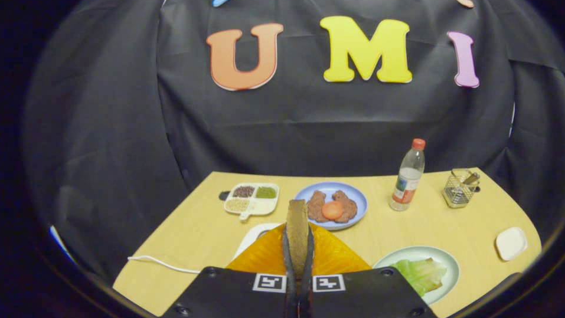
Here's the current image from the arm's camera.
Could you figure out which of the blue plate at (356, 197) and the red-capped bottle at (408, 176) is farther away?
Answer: the blue plate
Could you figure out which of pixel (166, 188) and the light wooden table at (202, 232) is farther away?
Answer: pixel (166, 188)
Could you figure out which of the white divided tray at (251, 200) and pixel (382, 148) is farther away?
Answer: pixel (382, 148)
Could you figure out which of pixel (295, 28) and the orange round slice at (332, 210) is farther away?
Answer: pixel (295, 28)
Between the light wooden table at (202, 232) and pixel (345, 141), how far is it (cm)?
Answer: 62.9cm
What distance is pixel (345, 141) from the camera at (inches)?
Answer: 28.6in
